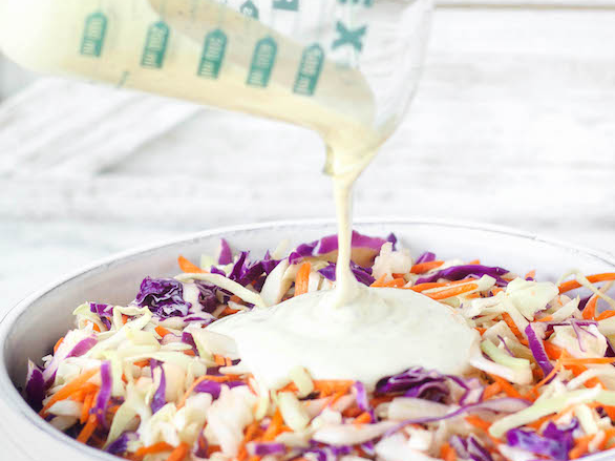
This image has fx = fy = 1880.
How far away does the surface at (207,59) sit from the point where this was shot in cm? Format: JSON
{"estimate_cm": 48.8}

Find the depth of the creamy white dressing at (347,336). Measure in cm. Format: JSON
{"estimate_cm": 53.8}

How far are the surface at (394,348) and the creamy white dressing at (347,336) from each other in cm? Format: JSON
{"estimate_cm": 1.4}

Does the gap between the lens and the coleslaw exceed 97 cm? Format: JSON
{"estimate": false}

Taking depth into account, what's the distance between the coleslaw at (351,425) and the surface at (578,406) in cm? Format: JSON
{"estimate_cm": 6.2}

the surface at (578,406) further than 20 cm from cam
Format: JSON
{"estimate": true}

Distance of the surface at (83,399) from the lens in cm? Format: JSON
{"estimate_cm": 53.6}

